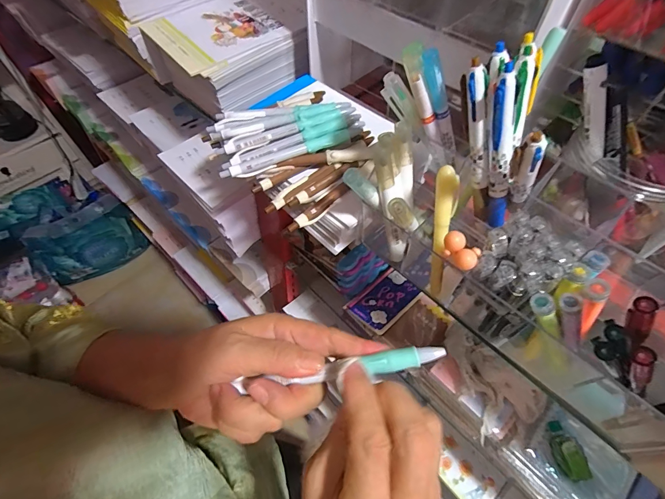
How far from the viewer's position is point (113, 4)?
1.408 feet

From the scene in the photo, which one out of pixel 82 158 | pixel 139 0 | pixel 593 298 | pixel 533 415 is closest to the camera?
pixel 593 298

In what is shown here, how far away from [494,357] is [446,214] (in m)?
0.184

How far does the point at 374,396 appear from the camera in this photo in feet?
0.614

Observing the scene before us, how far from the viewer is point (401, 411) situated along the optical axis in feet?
0.576

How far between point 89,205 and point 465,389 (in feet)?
4.721

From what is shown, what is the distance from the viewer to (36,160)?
1.483 metres

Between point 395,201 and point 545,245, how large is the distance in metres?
0.102

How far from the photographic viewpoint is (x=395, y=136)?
269mm

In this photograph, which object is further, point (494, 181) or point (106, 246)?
point (106, 246)

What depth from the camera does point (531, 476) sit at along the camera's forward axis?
38.0cm

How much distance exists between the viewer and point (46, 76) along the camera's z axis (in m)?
1.003

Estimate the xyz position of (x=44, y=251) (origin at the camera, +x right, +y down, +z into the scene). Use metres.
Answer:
(-1.103, 0.008, 1.325)

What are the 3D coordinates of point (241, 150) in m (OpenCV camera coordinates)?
(-0.091, -0.099, 0.345)

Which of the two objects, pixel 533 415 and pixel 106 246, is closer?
pixel 533 415

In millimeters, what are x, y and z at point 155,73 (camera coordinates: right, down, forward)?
(-258, -257, 507)

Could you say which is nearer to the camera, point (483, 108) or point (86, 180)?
point (483, 108)

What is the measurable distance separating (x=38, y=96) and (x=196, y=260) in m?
1.030

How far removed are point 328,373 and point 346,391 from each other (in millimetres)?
27

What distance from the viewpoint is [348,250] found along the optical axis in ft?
1.493

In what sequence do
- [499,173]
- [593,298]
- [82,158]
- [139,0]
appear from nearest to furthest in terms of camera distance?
[593,298], [499,173], [139,0], [82,158]

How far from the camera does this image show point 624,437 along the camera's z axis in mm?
250

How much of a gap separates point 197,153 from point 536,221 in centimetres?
46.4
